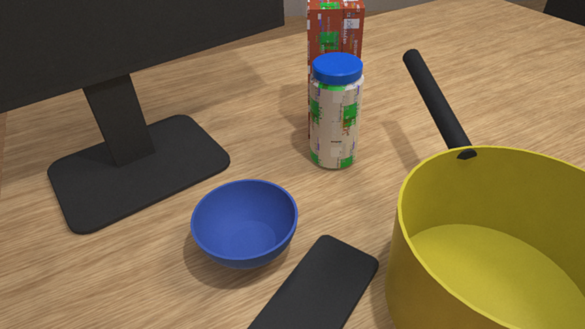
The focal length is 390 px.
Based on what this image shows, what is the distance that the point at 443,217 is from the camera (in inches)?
17.39

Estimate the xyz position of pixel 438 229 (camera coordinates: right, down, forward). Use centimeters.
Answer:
(16.8, 7.5, 44.7)

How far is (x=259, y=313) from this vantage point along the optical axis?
371mm

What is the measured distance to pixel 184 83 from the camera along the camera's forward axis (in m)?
0.743

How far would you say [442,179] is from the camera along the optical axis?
40.1 centimetres

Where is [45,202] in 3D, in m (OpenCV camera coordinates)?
(-0.324, 0.049, 0.509)

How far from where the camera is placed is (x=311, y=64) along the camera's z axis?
1.676 feet

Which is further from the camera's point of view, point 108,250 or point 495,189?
point 108,250

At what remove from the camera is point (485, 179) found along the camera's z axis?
407 mm

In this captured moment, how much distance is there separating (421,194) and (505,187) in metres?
0.091

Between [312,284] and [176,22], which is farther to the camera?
[176,22]

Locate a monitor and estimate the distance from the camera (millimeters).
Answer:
[102,66], 450 millimeters

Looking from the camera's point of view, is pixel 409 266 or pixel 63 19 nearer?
pixel 409 266

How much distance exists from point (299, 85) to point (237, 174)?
26.2 centimetres

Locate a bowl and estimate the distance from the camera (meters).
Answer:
[245, 223], 0.462 meters

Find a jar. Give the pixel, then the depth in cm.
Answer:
(335, 109), 47.0 cm

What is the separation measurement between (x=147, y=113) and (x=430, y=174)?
486 mm

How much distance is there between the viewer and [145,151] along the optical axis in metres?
0.554

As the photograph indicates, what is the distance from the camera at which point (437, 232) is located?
44.4 cm

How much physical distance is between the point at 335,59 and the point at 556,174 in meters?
0.263
